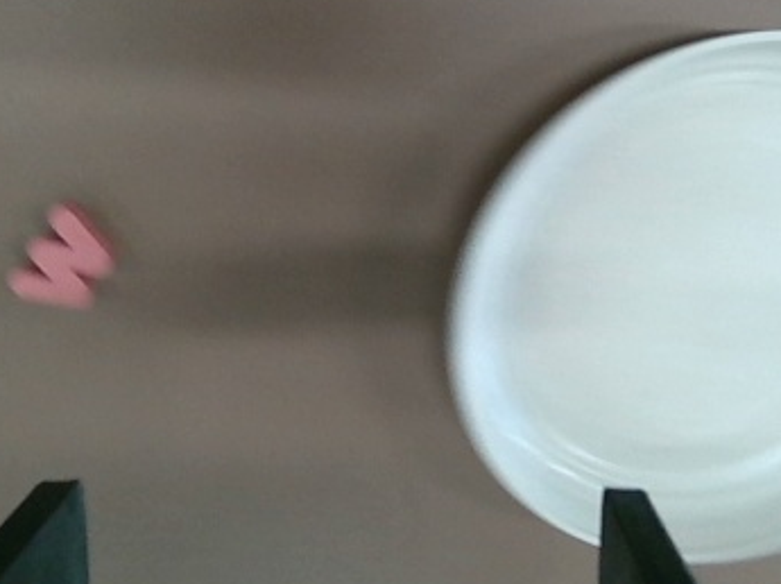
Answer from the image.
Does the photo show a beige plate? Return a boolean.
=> True
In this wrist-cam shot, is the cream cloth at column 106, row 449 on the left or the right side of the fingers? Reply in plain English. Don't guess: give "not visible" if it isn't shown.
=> not visible
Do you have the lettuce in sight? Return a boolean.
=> False
